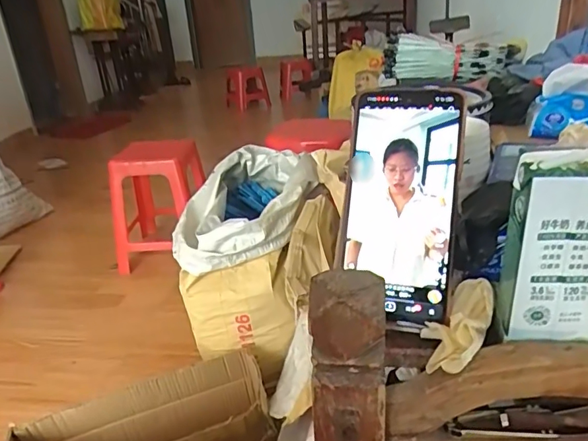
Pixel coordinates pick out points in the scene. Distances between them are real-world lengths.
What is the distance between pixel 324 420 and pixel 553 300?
15.5cm

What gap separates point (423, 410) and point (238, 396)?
2.837 ft

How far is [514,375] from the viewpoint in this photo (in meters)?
0.293

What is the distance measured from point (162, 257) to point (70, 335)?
20.18 inches

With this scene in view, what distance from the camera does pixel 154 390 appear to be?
1057 mm

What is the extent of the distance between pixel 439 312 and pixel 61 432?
0.971 metres

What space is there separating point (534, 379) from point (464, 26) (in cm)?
144.5

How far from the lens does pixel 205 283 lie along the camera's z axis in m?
1.078

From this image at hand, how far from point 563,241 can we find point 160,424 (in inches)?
40.45

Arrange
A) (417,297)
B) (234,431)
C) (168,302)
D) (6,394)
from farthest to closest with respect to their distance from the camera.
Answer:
(168,302)
(6,394)
(234,431)
(417,297)

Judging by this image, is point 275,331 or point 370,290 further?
point 275,331

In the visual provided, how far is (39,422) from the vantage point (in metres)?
0.992

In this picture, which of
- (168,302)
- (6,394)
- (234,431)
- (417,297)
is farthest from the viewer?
(168,302)

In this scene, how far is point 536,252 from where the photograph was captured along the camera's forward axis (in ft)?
0.906

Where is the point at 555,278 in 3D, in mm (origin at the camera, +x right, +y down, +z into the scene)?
(148, 33, 282)

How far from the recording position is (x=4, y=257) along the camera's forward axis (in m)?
2.503

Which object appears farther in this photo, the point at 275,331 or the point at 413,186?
the point at 275,331

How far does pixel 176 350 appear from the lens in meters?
1.540

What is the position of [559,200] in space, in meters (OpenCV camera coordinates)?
(0.138, -0.010, 0.259)

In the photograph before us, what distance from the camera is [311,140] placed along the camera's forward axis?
6.208 ft

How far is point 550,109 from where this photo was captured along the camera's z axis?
72.7 centimetres

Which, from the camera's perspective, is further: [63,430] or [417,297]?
[63,430]

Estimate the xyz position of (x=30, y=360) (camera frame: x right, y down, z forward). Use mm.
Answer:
(-823, 438, 1555)
